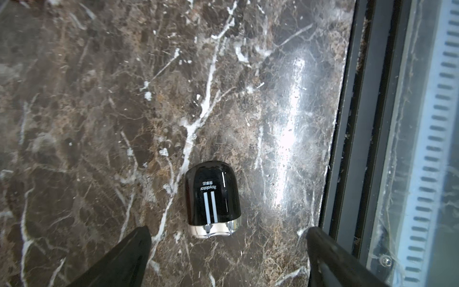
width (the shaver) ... 0.052 metres
